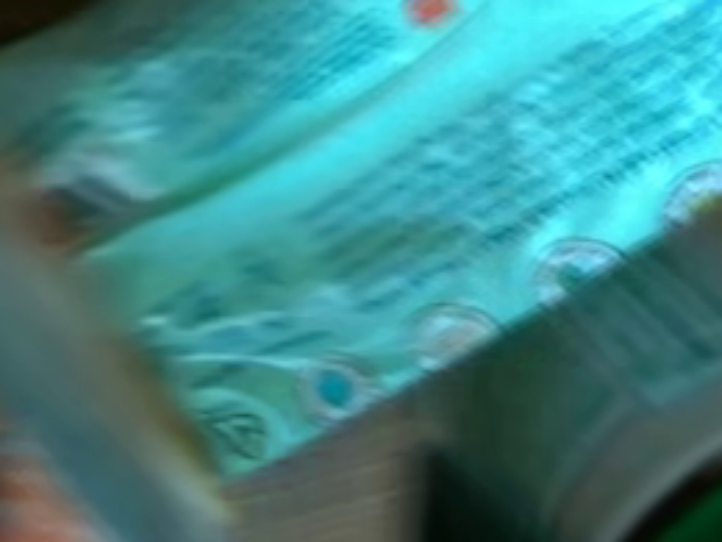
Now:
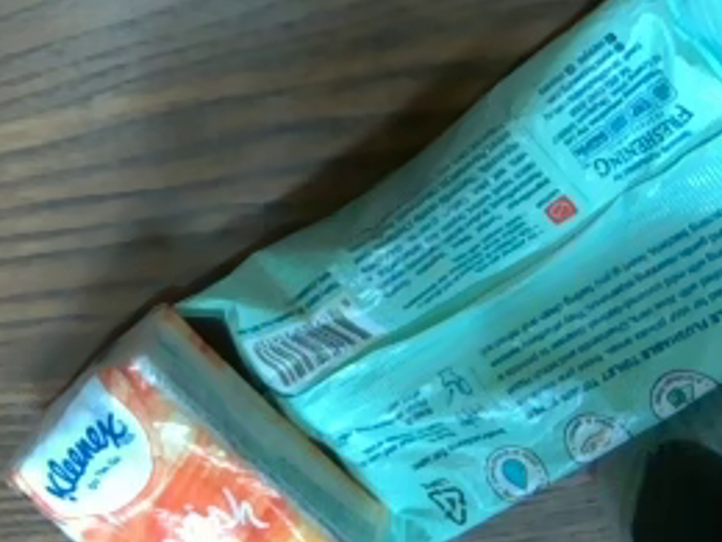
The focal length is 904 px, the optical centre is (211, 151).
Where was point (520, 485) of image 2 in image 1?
[341, 403]
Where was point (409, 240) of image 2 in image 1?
[197, 48]
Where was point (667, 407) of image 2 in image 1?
[553, 288]
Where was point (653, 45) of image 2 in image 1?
out of view
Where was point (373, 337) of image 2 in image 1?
[134, 204]
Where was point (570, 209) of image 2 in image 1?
[438, 4]
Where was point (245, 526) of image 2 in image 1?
out of view
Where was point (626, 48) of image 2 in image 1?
out of view
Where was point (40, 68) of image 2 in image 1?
out of view
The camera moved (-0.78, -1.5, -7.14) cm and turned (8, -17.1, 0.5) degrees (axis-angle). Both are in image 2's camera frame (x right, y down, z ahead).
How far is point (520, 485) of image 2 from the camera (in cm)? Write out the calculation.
Same point in image 1: (341, 403)
Lens distortion: small
Without the rotation = (341, 403) rotated by (-8, 17.1, -0.5) degrees = (658, 577)
Parallax in x = 658 - 520 = 138 px
Pixels from centre = 658 - 211 = 447 px
Depth = (focal length * move right - pixels from centre * move ahead) / parallax = (904 * (-0.78) - 447 * (-7.14)) / 138 = (-705.12 - (-3191.58)) / 138 = 2486.46 / 138 = 18.0 cm
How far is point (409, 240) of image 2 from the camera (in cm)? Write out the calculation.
Same point in image 1: (197, 48)
Lens distortion: small
Without the rotation = (197, 48) rotated by (-8, 17.1, -0.5) degrees = (473, 173)
Parallax in y = 173 - 240 = -67 px
Pixels from centre = 173 - 151 = 22 px
Depth = (focal length * move down - pixels from centre * move ahead) / parallax = (904 * (-1.5) - 22 * (-7.14)) / (-67) = (-1356 - (-157.08)) / (-67) = -1198.92 / (-67) = 17.9 cm
